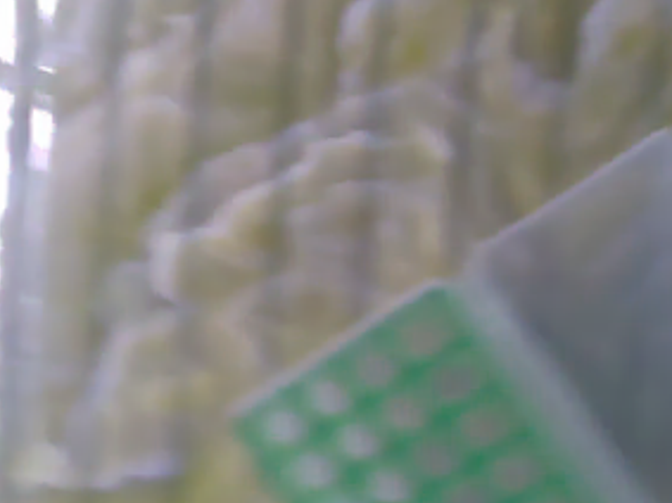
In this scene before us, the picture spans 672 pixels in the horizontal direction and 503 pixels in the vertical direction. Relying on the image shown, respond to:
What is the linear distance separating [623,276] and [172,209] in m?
0.202

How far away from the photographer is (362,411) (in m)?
0.337

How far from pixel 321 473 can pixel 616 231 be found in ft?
0.614

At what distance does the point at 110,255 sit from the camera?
0.495 m

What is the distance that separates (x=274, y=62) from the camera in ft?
1.571

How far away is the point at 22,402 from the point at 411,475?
0.784ft

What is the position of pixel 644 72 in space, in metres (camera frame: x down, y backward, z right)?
(-0.076, -0.452, 0.131)

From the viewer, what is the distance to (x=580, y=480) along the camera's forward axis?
1.084 ft

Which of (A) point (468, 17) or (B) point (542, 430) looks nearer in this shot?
(B) point (542, 430)

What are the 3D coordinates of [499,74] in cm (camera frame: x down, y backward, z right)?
(-7.7, -46.2, 7.1)

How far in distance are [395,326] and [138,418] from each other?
0.200 m

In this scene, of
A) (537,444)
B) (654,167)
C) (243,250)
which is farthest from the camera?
(243,250)

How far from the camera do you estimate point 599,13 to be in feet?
1.490

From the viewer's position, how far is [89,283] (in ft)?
1.630

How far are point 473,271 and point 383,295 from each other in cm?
4.1

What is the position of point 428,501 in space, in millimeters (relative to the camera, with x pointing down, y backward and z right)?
(79, -334, 29)

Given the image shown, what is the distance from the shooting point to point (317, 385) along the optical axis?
34.0cm

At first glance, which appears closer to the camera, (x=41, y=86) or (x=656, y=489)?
(x=656, y=489)

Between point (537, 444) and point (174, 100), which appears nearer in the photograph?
point (537, 444)

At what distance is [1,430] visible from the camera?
19.96 inches

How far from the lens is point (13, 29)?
19.64 inches

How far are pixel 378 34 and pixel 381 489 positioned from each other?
21.7cm

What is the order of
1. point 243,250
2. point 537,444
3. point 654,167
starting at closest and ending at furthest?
point 537,444, point 654,167, point 243,250
